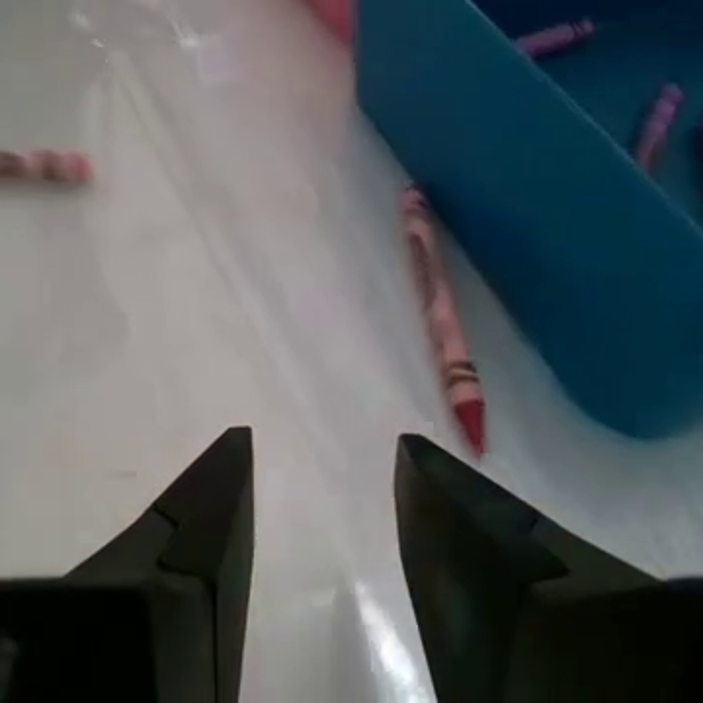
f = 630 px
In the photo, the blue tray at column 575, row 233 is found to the right of the gripper.
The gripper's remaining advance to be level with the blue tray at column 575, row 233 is five centimetres.
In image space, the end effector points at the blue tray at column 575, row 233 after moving up.
